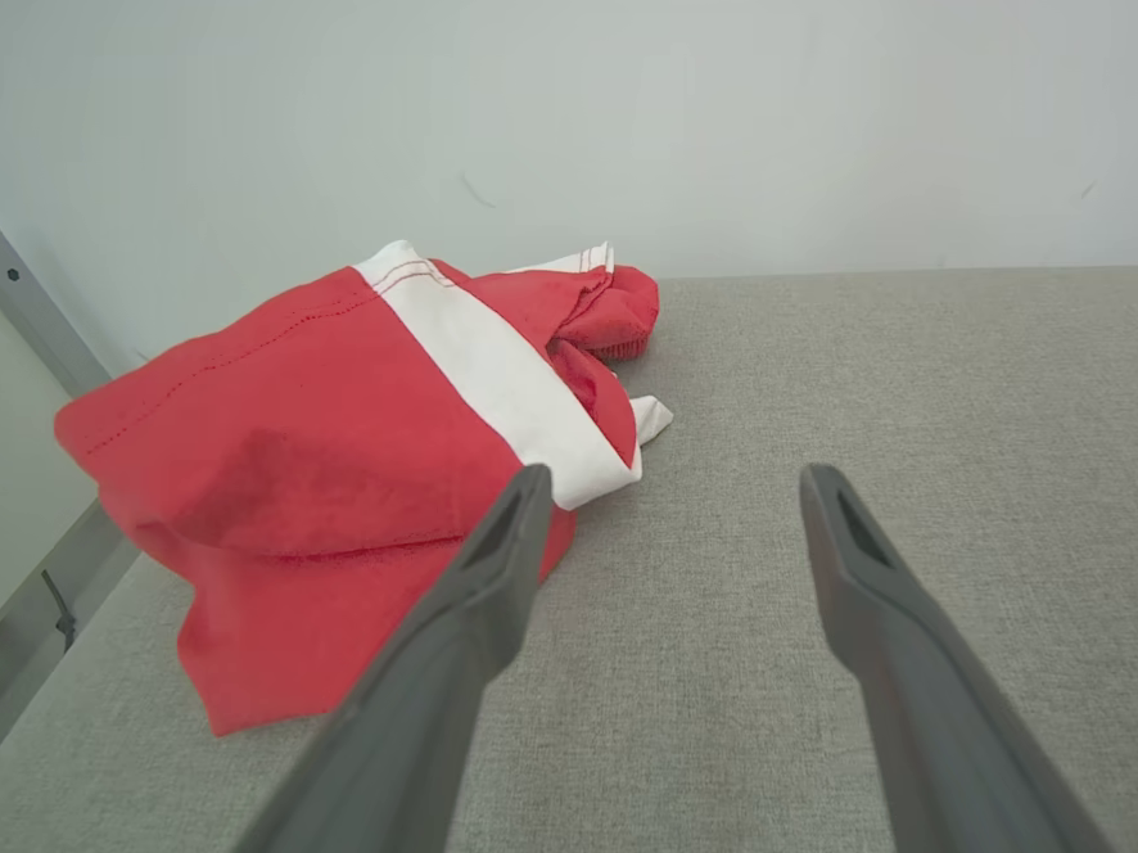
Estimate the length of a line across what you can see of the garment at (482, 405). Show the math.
Real size ≈ 23.4 cm
Edge pixels: (173, 570), (657, 312)
Size in pixels = sqrt((657 - 173)^2 + (570 - 312)^2) = 548 px
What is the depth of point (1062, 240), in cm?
58.3
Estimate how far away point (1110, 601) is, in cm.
22.7
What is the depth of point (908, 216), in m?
0.58
